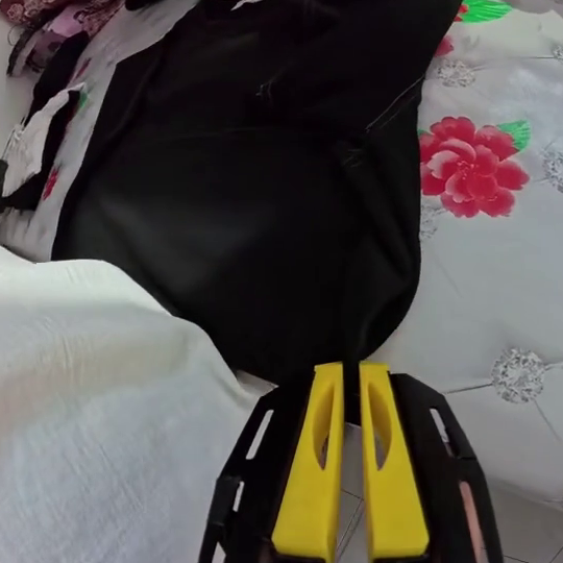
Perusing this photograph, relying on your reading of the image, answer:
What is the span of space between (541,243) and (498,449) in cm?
15.2

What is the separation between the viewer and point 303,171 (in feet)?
0.819

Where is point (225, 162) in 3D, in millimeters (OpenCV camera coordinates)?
(-57, -120, 292)

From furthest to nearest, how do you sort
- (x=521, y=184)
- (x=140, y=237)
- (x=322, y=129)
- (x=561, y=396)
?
(x=140, y=237), (x=322, y=129), (x=521, y=184), (x=561, y=396)

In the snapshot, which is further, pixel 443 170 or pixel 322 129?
pixel 322 129

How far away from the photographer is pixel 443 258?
0.610 ft

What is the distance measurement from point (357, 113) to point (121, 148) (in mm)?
339

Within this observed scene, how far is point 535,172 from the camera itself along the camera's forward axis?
0.163m

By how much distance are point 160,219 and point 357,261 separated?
0.736ft

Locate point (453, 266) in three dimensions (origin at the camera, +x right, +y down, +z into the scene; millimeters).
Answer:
(115, -16, 182)

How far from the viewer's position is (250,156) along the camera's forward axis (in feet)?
0.910

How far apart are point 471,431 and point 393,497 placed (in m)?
0.155

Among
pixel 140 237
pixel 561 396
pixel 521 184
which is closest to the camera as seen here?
pixel 561 396

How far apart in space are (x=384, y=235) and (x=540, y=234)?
11.4 cm

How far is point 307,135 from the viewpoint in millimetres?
251

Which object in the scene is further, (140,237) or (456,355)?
(140,237)

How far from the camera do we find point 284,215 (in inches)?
10.00

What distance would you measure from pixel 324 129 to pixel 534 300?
8.26 inches

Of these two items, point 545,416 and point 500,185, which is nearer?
point 545,416

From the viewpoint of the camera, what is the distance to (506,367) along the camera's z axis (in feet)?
0.496

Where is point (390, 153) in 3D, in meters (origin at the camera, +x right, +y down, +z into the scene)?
(0.076, -0.101, 0.209)

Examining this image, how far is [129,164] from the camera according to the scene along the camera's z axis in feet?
1.231

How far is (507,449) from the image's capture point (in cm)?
13.9
